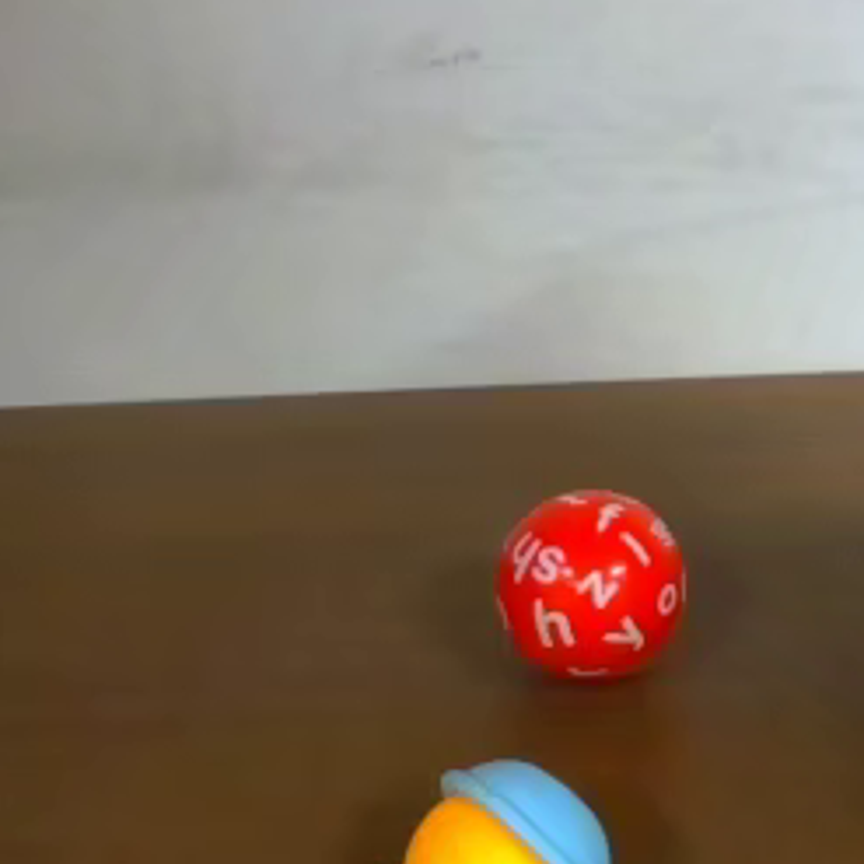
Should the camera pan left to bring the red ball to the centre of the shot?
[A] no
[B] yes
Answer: [A]
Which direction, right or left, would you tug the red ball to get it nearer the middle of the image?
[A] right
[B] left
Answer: [B]
